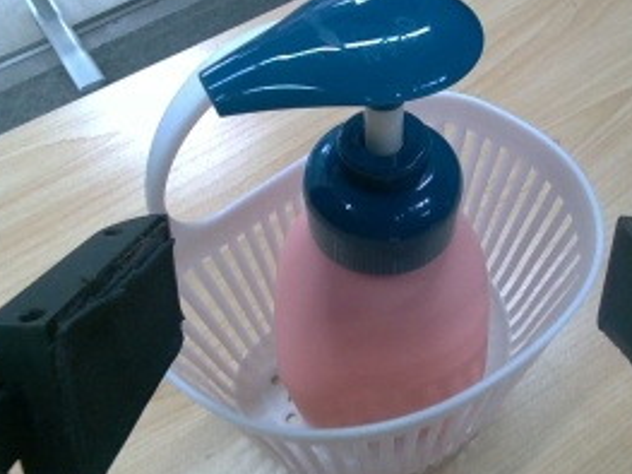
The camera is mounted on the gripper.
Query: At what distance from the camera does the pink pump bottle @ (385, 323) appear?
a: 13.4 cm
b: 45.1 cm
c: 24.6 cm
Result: a
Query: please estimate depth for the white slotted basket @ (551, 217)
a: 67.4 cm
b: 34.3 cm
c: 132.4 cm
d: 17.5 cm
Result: d
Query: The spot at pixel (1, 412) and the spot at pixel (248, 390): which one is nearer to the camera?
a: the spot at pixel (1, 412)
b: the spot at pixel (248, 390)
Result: a
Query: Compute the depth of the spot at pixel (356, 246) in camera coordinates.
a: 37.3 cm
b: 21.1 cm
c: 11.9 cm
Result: c
